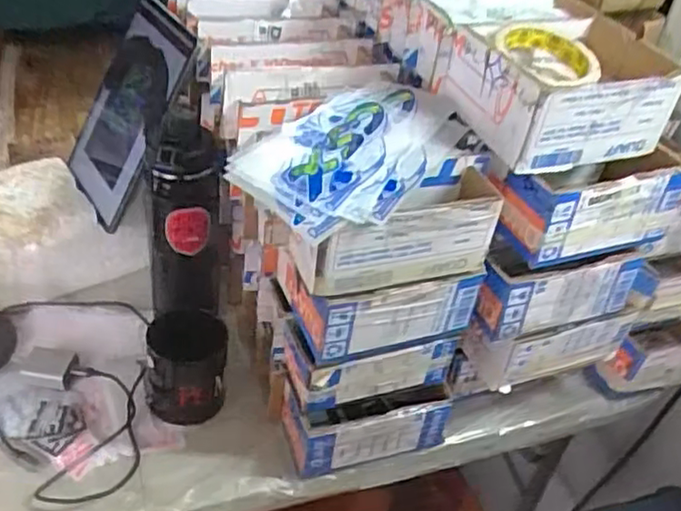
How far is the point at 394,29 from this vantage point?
691 mm

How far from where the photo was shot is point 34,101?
1.293m

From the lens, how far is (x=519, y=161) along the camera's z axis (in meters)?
0.553

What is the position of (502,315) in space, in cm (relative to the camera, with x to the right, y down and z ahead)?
(14.5, 5.3, 61.2)

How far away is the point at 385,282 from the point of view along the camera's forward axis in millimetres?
540

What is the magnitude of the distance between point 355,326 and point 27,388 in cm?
39.6

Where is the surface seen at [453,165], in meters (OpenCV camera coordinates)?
(0.092, -0.074, 0.558)

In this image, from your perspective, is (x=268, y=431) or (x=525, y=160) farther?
(x=268, y=431)

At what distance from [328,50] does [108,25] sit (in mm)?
793

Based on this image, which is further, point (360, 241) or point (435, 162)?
point (435, 162)

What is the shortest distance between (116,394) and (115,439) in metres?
0.058

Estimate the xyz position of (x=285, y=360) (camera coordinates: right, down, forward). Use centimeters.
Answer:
(-5.4, 10.4, 67.4)

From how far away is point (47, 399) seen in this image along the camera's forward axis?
0.733 m

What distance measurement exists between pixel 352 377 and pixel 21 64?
121.1cm

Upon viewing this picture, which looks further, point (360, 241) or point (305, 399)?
point (305, 399)

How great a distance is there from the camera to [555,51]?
646 millimetres

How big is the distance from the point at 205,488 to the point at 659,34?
2.490 ft

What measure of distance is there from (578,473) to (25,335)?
0.813 metres

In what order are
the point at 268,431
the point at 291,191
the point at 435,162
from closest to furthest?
the point at 291,191 < the point at 435,162 < the point at 268,431

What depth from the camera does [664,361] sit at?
777 millimetres

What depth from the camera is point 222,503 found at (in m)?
0.661

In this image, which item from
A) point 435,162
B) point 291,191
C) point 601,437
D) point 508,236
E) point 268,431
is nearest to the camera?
point 291,191

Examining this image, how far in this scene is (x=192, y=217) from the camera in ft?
2.324
